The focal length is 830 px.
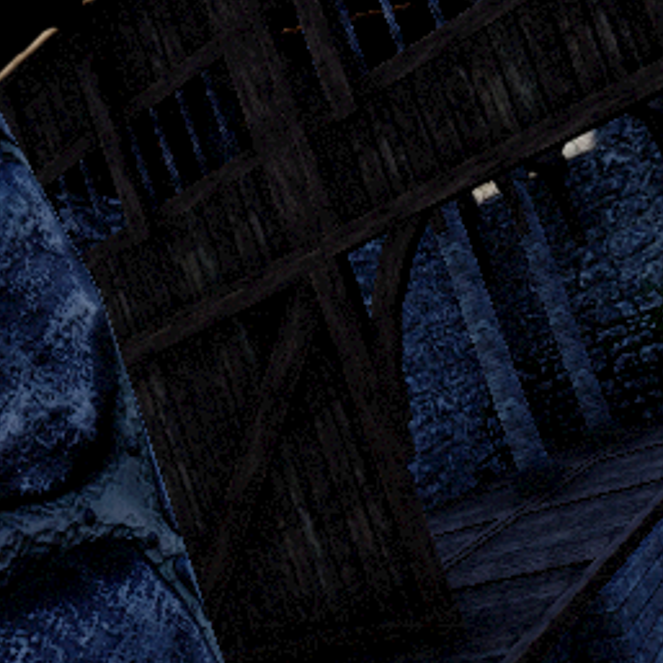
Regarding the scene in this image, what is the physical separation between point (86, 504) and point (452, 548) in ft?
29.6

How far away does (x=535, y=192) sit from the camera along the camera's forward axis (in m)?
17.4

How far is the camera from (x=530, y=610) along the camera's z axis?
6146 mm

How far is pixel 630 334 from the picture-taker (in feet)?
54.0

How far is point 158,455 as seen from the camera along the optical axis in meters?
7.54

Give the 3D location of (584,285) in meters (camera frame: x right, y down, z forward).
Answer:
(5.39, -0.96, 16.96)

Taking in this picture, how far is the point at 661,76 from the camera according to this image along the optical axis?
15.4ft

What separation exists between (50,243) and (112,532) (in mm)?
526

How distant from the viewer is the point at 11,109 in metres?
8.13

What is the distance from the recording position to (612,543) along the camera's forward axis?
711 centimetres

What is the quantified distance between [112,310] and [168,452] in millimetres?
1371

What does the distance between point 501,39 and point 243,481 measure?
3.94 metres

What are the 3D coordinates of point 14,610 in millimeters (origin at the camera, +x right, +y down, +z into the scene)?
(-452, 406, 1234)

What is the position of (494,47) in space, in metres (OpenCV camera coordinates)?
(1.07, -1.82, 5.32)

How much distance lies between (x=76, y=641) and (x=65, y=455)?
0.29 m

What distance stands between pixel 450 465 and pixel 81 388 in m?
14.2

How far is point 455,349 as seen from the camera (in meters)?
16.8

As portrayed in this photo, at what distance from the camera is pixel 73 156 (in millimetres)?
7713
